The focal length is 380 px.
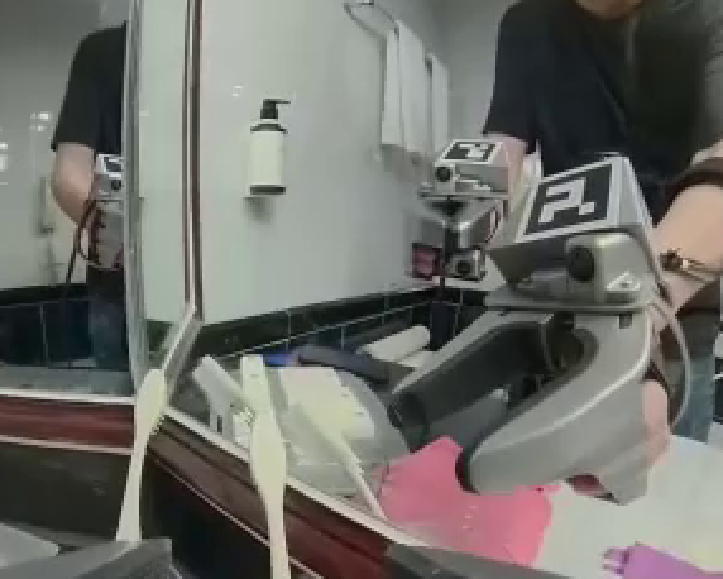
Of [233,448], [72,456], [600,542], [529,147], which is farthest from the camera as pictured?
[529,147]

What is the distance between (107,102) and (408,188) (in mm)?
906

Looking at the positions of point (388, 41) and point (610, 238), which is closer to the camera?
point (610, 238)

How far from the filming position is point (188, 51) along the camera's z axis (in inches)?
20.21

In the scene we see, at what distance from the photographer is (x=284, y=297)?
30.67 inches

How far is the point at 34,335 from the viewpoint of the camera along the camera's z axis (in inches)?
44.33

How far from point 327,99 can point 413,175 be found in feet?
1.638

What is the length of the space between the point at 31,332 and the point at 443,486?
60.90 inches

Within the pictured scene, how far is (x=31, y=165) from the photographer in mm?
1095

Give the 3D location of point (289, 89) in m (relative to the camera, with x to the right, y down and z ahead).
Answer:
(-0.129, -0.402, 0.726)

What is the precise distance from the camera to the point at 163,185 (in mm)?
529

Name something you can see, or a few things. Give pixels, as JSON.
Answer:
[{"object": "toothbrush", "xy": [269, 506]}]

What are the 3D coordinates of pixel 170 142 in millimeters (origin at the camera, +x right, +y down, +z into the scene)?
(-278, -233, 523)

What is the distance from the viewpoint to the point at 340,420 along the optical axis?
39.5 centimetres

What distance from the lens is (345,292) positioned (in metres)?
1.003

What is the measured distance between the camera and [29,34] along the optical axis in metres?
1.018

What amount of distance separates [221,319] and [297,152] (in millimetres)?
375

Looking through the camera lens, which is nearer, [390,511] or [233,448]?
[233,448]
